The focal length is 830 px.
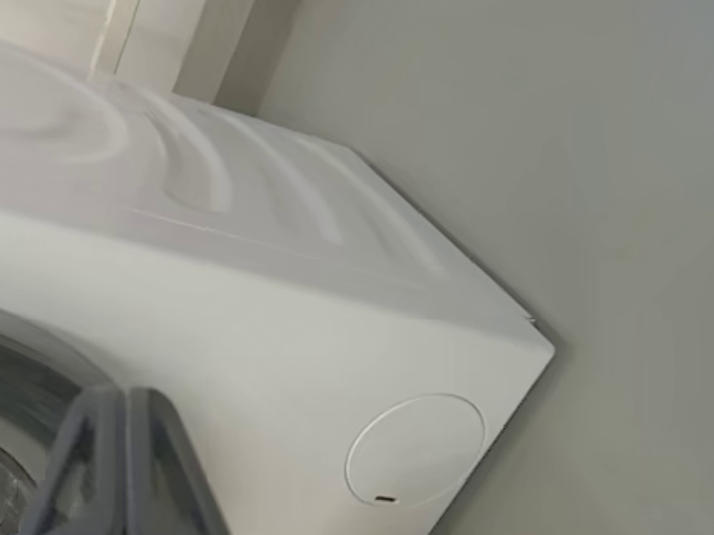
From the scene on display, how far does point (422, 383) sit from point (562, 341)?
0.368ft

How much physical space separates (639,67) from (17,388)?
461mm

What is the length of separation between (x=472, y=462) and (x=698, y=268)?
0.19 metres

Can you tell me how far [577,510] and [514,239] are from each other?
8.13 inches

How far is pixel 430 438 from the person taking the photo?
23.59 inches

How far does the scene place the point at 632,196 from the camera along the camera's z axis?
60.8 cm

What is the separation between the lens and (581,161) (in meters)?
0.65

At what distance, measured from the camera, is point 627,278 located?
0.60 metres

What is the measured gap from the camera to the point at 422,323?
0.55 meters

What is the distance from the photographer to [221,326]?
49.8cm

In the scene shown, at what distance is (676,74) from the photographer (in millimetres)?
598

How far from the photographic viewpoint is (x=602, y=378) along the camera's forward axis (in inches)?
23.53

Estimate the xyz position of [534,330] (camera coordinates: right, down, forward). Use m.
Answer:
(0.114, 0.043, 0.617)

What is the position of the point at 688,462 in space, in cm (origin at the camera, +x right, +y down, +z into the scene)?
(17.9, 11.0, 53.3)

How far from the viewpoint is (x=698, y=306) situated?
549 millimetres

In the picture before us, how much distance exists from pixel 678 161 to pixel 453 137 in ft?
0.78

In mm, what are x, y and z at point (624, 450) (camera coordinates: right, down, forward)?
(156, 113, 570)
